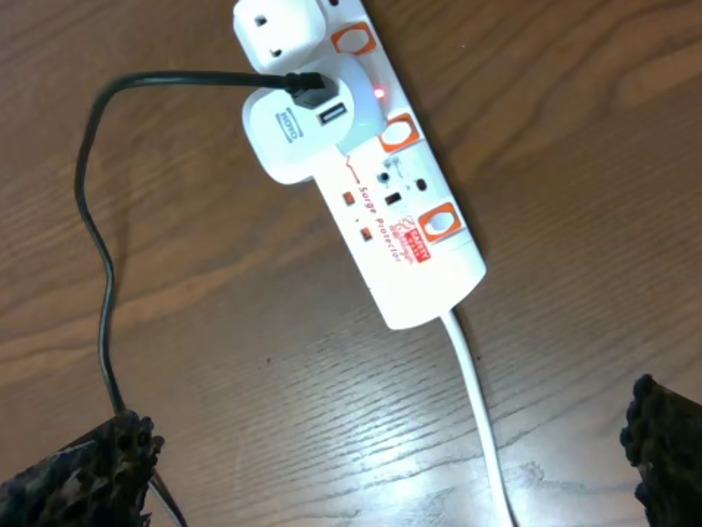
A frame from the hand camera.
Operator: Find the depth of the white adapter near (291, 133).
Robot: Close to 23.6 cm.
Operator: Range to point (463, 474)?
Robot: Somewhere near 31.1 cm.
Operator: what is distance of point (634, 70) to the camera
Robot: It's about 25.7 cm away.
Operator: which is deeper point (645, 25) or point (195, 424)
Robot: It's point (195, 424).
